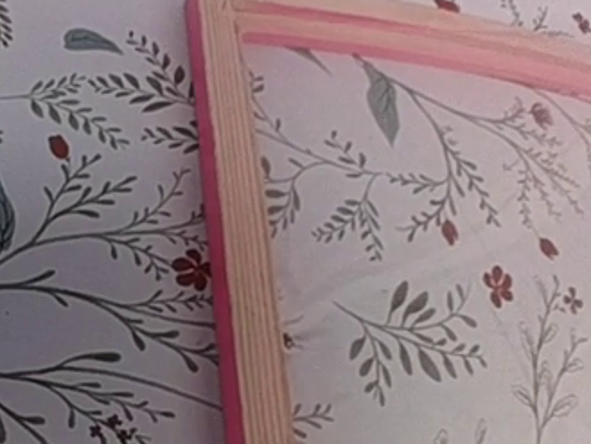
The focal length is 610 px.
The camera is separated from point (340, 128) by 0.246 meters.
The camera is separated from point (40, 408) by 0.167 meters.
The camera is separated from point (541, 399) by 0.235 meters.
